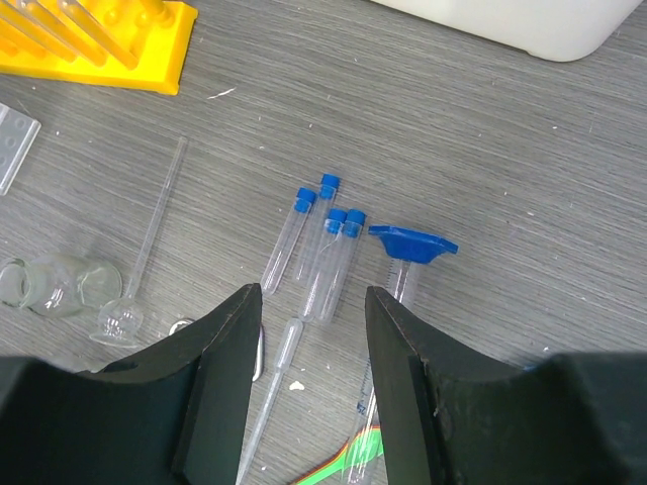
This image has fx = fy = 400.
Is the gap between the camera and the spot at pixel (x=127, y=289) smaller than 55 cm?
Yep
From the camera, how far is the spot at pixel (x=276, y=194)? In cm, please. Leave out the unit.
31
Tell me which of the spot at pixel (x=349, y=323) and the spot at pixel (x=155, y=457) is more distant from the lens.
spot at pixel (x=349, y=323)
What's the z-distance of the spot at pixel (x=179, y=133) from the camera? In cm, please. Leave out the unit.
33
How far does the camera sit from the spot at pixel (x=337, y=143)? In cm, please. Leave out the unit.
31
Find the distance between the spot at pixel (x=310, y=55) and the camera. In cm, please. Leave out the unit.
32
